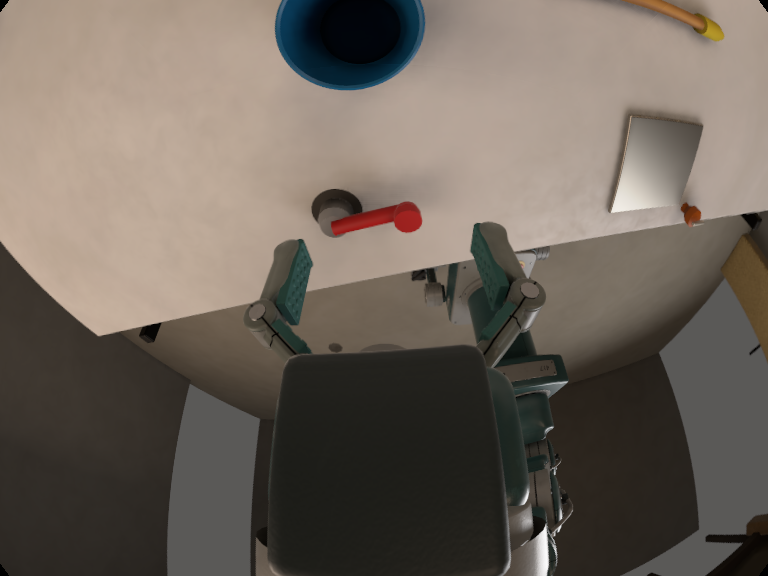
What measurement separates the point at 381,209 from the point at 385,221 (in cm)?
1.2

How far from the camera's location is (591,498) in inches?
90.80

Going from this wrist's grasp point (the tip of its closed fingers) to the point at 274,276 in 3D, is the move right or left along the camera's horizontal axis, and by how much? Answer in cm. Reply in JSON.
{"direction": "left", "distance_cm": 4.3}

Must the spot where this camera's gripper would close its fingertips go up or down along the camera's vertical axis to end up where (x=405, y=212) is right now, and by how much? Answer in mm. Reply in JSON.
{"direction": "up", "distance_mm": 48}

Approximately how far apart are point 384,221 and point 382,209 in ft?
0.038

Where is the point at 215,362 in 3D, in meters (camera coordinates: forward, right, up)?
(2.458, -1.697, -0.750)

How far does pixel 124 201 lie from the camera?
252 millimetres

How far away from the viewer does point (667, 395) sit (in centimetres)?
262.2

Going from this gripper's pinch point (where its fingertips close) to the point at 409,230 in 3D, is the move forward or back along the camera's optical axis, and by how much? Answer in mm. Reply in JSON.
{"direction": "forward", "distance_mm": 144}

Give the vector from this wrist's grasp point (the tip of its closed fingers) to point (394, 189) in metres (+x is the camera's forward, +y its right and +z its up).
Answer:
(0.162, 0.009, 0.082)

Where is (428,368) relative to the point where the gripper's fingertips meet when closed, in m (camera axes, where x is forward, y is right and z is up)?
(-0.080, 0.004, -0.031)

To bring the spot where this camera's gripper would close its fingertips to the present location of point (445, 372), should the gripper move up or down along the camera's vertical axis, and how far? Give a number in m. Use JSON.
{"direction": "down", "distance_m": 0.031}

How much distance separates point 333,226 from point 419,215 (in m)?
0.085

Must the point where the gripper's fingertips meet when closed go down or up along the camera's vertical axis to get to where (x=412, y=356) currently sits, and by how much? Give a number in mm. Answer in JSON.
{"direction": "down", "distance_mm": 29}

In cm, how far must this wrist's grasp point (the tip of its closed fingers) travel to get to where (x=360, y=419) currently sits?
9.2

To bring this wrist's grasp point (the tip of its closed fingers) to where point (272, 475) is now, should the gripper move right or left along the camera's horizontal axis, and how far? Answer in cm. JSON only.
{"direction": "left", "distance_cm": 1.7}

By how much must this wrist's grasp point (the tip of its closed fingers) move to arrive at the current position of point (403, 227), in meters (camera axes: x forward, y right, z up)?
(0.141, 0.016, 0.037)

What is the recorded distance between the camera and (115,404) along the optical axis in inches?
70.89

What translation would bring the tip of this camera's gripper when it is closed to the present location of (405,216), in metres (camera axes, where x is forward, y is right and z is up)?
(0.131, 0.017, 0.045)

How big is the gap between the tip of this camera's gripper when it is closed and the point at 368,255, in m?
0.237
